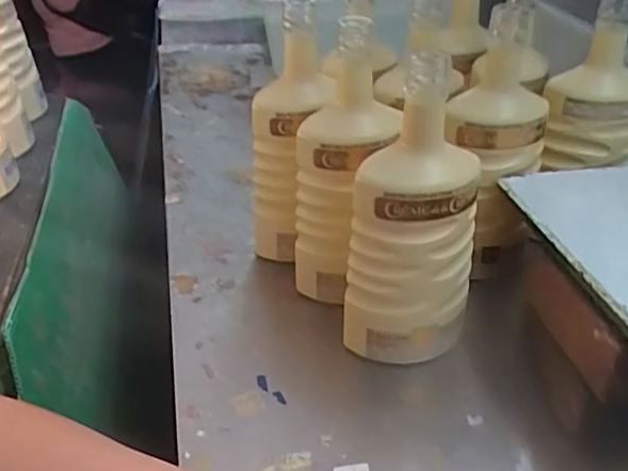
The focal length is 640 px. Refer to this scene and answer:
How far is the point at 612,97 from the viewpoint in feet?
1.91

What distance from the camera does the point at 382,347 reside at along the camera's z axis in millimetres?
529

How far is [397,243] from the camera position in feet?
1.57

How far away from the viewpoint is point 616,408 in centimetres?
44.0

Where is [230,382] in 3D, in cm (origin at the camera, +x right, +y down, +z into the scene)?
(-6.8, 11.9, 52.3)

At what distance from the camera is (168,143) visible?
2.745ft

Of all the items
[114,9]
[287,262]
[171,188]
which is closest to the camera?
[287,262]

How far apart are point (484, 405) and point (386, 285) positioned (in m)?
0.12

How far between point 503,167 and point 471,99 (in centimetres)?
6.6

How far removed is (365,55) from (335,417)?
0.896 ft

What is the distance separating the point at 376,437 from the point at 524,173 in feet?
0.88

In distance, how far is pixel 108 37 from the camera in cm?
134.8

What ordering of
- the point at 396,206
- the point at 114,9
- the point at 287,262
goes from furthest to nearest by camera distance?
1. the point at 114,9
2. the point at 287,262
3. the point at 396,206

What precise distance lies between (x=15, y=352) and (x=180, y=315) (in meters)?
0.15

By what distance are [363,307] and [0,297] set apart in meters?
0.33

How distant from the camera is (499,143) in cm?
54.7

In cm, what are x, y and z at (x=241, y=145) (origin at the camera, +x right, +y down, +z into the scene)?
(-9.4, -11.7, 83.7)

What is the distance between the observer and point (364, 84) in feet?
1.64

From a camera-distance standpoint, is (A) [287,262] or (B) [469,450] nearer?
(B) [469,450]

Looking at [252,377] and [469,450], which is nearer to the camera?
[469,450]

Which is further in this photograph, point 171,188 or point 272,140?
point 171,188

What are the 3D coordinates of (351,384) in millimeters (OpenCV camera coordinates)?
(31, 123, 533)

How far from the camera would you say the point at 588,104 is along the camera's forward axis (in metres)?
0.59
